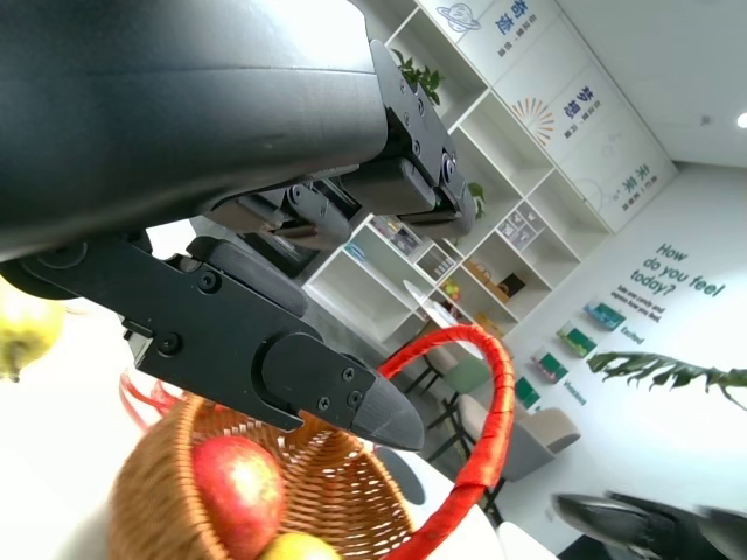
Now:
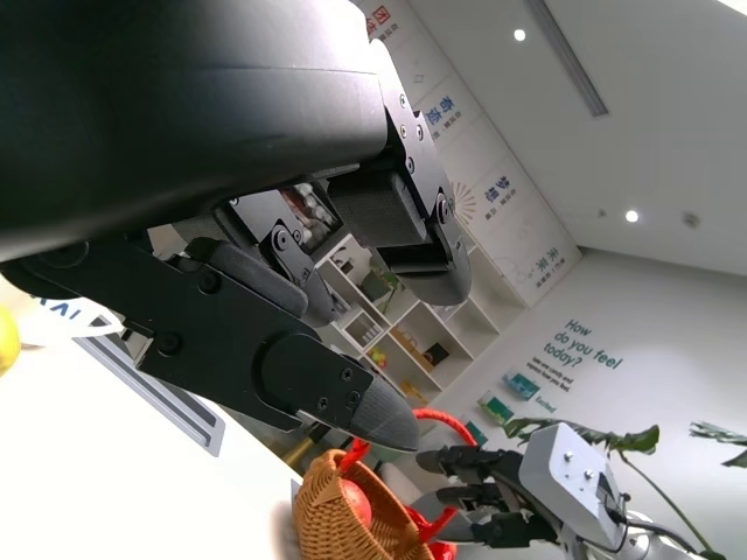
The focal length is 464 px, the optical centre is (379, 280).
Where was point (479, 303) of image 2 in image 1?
[557, 231]
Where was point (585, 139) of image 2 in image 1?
[689, 31]
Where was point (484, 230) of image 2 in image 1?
[564, 150]
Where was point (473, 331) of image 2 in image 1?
[551, 261]
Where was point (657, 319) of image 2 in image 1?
out of view
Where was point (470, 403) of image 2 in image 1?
[549, 334]
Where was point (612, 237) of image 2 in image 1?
[715, 148]
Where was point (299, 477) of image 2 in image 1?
hidden
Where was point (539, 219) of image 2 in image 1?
[628, 134]
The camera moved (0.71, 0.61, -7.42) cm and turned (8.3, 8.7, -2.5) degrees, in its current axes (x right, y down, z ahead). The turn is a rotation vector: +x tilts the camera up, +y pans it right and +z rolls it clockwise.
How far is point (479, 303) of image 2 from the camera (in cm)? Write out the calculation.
Match in image 1: (557, 231)
Lens distortion: small
Corrected for the turn = (557, 231) rotated by (-8.3, -8.7, 2.5) degrees = (480, 305)
Shift in y = 305 − 303 = 2 px, too small to triangulate
Depth by eye ≈ 429.9 cm
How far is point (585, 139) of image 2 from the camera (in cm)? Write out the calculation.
Match in image 1: (689, 31)
Lens distortion: small
Corrected for the turn = (689, 31) rotated by (-8.3, -8.7, 2.5) degrees = (589, 138)
Shift in x = 589 − 585 = 4 px, too small to triangulate
Depth by eye ≈ 304.7 cm
